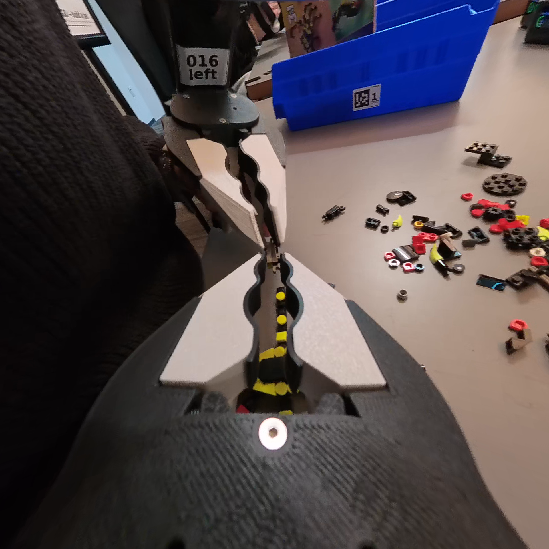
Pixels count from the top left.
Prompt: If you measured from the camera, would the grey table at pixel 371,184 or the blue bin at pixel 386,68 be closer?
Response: grey table

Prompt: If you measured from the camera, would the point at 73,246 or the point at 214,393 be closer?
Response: point at 214,393

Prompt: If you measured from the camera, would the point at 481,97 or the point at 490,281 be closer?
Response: point at 490,281

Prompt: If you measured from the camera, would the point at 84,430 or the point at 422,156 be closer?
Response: point at 84,430

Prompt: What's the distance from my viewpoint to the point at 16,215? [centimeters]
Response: 10.0

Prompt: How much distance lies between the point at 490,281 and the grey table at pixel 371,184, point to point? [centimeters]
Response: 16.6

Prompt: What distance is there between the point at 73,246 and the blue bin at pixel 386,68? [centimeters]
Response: 43.7

